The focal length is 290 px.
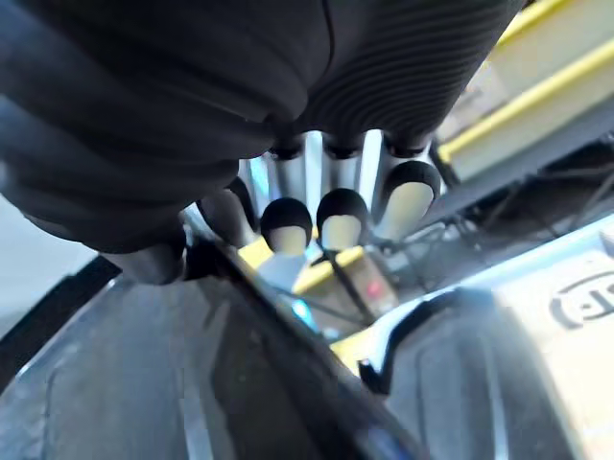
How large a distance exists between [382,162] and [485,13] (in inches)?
1.90

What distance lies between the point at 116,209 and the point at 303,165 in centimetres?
6.2

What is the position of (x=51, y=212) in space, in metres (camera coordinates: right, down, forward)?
(-0.052, -0.006, 0.061)

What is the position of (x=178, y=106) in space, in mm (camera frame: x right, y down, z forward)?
(-21, -24, 51)

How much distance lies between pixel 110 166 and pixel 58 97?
1.3 cm

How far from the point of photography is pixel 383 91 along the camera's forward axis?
0.08 meters

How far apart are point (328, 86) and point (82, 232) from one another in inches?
2.78

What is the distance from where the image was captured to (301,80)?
0.213ft

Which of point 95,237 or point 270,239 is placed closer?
point 95,237

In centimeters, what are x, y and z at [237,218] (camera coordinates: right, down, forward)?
(-2.2, -0.8, 10.3)

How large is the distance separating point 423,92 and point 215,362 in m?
0.12

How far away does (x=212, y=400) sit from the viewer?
11.4cm

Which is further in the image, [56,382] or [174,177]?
[56,382]

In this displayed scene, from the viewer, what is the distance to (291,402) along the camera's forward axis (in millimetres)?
102

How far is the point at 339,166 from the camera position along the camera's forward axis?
105mm

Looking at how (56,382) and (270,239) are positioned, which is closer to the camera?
(270,239)

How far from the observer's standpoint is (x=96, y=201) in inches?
2.39

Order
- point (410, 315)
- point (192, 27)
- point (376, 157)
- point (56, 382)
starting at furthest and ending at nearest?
point (410, 315) > point (56, 382) > point (376, 157) > point (192, 27)

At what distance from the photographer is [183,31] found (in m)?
0.04

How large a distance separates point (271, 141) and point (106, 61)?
0.127 feet

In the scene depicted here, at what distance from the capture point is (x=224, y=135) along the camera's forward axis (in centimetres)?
6.1

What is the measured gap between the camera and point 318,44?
0.194 ft

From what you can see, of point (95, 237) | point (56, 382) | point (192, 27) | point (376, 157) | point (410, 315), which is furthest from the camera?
point (410, 315)
